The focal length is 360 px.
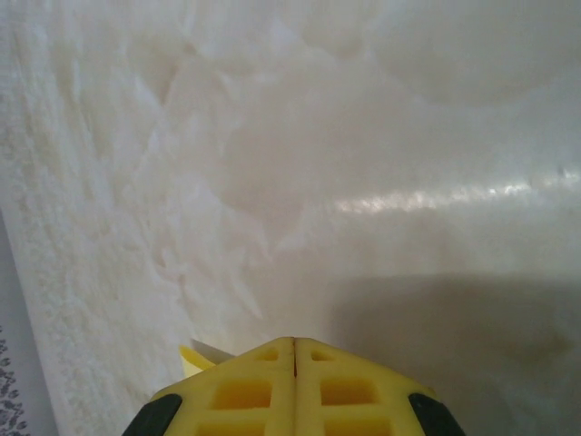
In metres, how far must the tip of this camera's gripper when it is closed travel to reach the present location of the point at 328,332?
0.01

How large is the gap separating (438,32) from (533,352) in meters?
0.06

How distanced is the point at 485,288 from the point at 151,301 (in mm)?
170

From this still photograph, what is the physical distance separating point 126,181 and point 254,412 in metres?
0.16

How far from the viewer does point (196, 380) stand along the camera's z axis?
69 mm

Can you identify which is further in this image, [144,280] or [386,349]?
[144,280]

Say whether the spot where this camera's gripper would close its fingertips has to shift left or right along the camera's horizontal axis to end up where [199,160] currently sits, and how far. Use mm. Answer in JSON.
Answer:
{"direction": "left", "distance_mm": 34}

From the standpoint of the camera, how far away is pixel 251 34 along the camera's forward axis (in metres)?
0.10

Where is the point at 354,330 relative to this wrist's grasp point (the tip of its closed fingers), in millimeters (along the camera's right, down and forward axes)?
(16, -6, 2)

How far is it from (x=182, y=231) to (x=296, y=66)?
88mm

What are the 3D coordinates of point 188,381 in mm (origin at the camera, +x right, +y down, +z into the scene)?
(-20, 31, 68)

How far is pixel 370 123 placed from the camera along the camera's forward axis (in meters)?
0.08

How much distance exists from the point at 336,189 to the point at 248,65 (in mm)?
46

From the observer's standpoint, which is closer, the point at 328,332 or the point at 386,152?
the point at 386,152

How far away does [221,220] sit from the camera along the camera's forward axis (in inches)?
5.07

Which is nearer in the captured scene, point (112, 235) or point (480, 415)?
point (480, 415)

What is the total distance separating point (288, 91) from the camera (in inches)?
3.73

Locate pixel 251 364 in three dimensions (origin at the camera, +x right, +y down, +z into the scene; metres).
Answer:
(-0.008, 0.030, 0.075)

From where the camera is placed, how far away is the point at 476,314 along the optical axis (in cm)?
7.1

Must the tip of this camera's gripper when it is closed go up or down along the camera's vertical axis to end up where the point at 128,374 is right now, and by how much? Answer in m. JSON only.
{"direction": "down", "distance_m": 0.073}

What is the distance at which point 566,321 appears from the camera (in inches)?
2.39

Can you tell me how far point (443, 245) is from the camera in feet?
0.24

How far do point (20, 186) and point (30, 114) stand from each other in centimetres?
14.3

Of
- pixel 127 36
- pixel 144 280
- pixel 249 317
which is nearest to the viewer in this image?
pixel 249 317

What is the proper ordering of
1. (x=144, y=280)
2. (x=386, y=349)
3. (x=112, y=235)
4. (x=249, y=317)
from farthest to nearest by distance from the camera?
1. (x=112, y=235)
2. (x=144, y=280)
3. (x=249, y=317)
4. (x=386, y=349)

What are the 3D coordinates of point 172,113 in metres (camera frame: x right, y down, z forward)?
(-0.046, -0.042, 0.138)

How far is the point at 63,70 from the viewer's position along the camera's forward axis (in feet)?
0.72
